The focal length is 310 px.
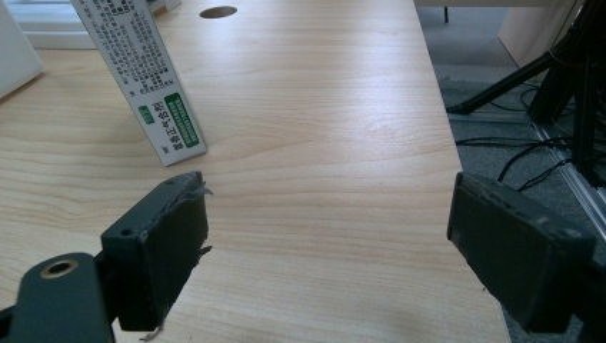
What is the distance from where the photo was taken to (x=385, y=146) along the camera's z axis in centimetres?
19.3

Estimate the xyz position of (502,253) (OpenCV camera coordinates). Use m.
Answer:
(0.047, 0.019, 0.072)

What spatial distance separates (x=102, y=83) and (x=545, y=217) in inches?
12.88

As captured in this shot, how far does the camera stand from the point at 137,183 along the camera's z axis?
0.182 meters

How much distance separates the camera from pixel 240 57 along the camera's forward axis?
30.0 cm

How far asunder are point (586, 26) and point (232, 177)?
1.210 meters

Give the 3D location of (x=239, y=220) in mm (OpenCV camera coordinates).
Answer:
(-32, 25, 158)

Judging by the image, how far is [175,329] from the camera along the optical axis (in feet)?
0.398

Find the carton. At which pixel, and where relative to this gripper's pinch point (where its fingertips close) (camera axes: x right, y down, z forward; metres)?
(139, 79), offset (-0.090, -0.052, 0.041)

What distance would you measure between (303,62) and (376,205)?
0.577 feet

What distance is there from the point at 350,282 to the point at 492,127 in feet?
4.203

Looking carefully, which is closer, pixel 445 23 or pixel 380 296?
pixel 380 296

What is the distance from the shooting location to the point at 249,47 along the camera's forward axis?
1.036 feet

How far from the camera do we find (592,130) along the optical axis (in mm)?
955

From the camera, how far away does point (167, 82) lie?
0.160 m

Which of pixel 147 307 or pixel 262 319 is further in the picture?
pixel 262 319

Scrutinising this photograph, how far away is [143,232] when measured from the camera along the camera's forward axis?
63mm

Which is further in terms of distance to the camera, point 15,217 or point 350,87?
point 350,87
